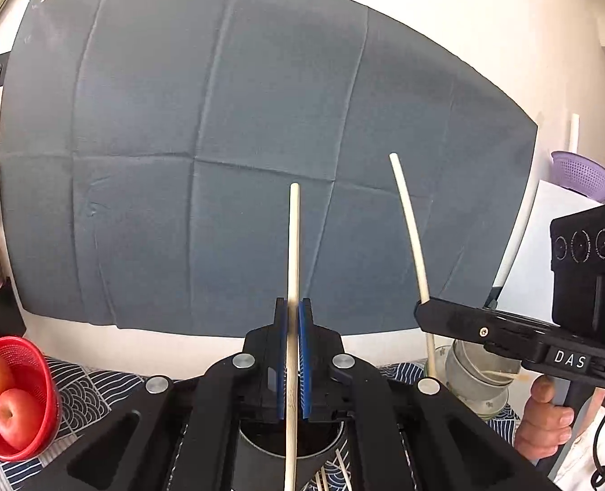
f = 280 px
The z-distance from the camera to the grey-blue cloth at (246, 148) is 359 mm.
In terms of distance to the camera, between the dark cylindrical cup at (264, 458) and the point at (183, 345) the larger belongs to the point at (183, 345).
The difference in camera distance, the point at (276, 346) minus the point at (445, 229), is -438 mm.
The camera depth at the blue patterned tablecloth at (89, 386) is 275 mm.
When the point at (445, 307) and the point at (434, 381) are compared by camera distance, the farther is the point at (445, 307).
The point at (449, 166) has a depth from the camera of 470 mm.
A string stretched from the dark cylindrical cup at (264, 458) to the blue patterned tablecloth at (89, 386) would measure 306 mm.
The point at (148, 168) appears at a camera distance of 328 mm.
